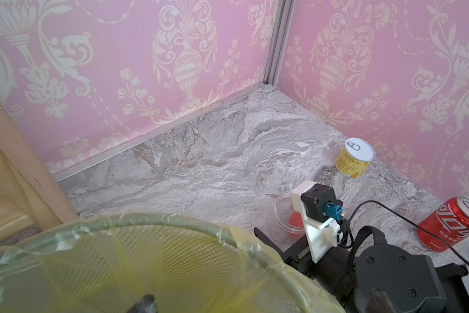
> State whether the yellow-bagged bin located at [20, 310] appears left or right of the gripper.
Left
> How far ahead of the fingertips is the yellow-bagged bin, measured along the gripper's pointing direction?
2.3 cm
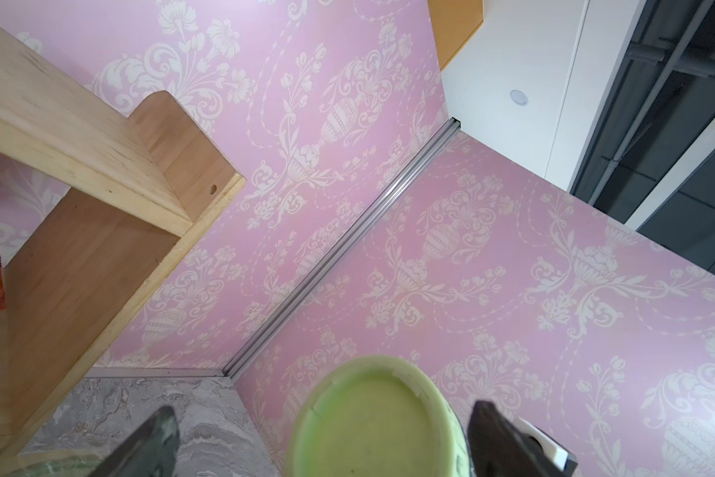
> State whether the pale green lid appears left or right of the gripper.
Right
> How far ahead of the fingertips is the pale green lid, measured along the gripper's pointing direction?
1.9 cm
